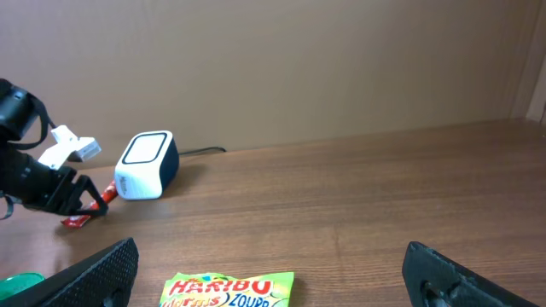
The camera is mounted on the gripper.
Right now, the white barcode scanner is 44.1 cm from the gripper tips.
